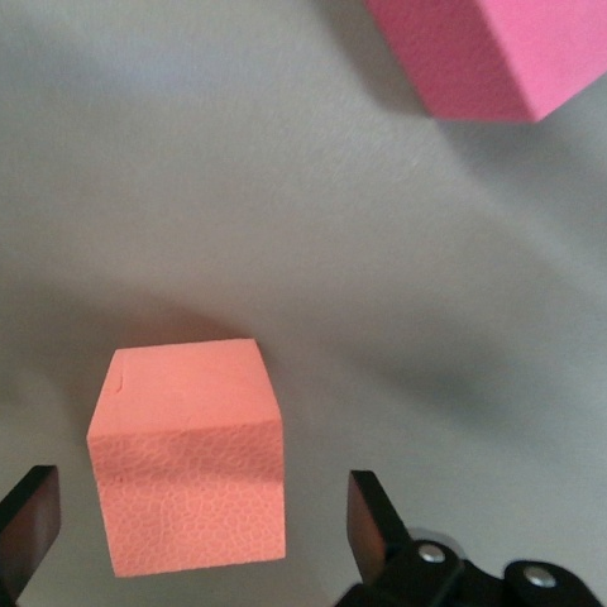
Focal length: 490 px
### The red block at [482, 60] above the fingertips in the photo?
Yes.

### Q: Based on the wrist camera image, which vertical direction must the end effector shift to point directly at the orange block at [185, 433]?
Up.

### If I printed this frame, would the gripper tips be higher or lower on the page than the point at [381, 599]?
Higher.

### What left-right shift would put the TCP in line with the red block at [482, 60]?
Right: 76 millimeters.

